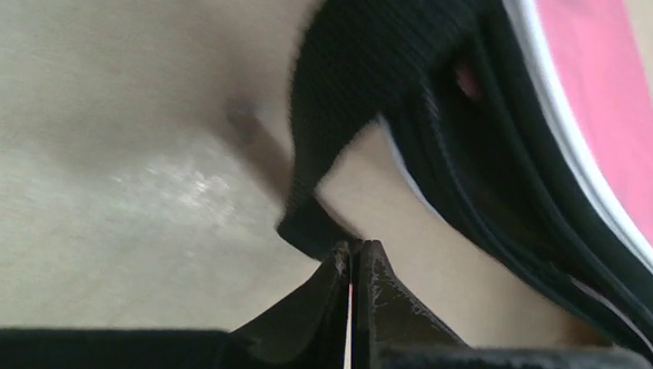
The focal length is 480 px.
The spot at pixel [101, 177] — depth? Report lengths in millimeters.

160 millimeters

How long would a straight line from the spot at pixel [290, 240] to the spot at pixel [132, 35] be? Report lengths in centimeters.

9.6 centimeters

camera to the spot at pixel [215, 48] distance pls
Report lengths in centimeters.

15.7 centimeters

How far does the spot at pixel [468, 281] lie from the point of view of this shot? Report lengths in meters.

0.280 meters

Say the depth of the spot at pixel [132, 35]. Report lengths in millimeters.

146 millimeters

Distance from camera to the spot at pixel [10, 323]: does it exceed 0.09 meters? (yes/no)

yes

